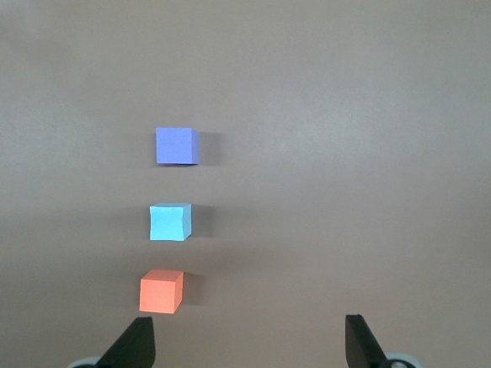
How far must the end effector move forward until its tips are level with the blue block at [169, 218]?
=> About 39.4 centimetres along the axis.
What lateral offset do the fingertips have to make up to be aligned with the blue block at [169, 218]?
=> 15.9 centimetres left, roughly.
